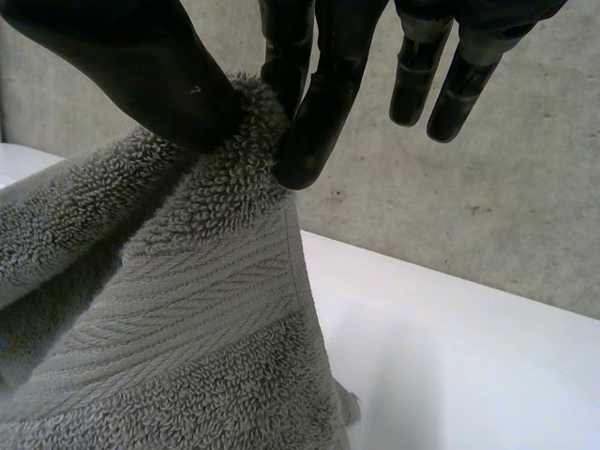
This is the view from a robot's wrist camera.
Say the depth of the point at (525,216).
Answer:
It's about 507 mm away.
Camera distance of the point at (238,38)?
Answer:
587 mm, roughly.
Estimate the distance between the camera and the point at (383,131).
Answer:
The point at (383,131) sits about 545 mm away.
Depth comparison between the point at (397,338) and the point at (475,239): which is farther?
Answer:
The point at (475,239), it's more distant.
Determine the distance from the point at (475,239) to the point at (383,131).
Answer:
It's about 208 mm.
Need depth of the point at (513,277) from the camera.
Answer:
533 mm.
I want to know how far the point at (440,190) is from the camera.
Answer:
The point at (440,190) sits about 539 mm away.
